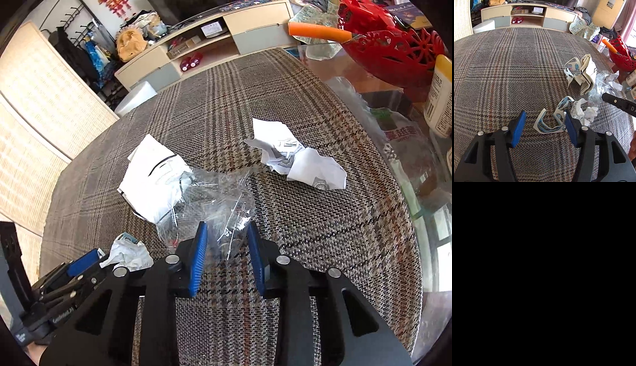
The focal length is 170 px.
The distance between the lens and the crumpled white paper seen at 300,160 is 12.2 cm.
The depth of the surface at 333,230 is 10.2 cm.
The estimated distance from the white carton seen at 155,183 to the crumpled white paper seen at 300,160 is 11.3 cm.
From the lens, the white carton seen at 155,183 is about 13.1 cm away.
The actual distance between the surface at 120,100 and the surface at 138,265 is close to 203.5 cm.
